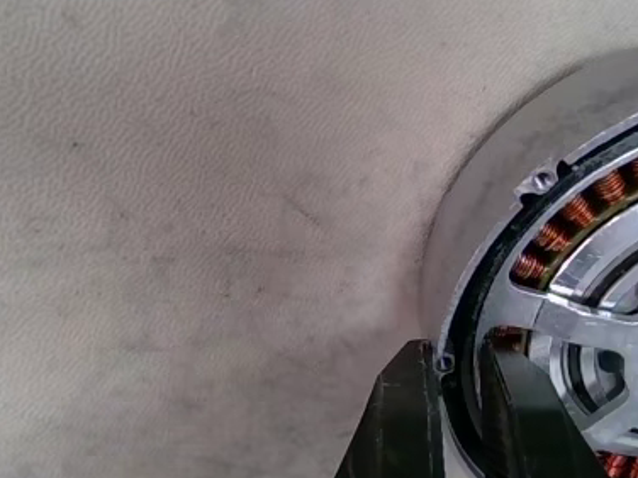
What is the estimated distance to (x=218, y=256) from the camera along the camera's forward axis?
11.1cm

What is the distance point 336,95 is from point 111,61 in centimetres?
3.2

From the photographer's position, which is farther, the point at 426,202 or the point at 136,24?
the point at 426,202

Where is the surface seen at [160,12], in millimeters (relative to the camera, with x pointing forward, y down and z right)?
(92, -30, -21)

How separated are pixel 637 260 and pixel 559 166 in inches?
0.81

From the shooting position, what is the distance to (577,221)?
0.092 meters

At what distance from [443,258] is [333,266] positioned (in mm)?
26

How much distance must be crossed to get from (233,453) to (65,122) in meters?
0.071

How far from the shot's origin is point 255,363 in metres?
0.123

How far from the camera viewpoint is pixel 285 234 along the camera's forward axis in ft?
0.368

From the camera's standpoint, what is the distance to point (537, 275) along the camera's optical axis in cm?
9.6

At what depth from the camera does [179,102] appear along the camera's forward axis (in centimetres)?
9.7

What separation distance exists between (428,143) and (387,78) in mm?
14

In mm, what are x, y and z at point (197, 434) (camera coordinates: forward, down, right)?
(128, 37, -23)

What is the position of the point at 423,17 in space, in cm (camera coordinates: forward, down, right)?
(10.1, -3.3, 1.6)

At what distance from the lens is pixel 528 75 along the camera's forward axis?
0.110 metres

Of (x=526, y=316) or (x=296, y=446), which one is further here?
(x=296, y=446)

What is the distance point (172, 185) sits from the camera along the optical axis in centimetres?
10.3

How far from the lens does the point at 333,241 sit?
0.377 feet

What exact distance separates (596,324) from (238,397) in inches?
2.58

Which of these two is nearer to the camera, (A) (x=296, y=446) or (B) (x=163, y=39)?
(B) (x=163, y=39)
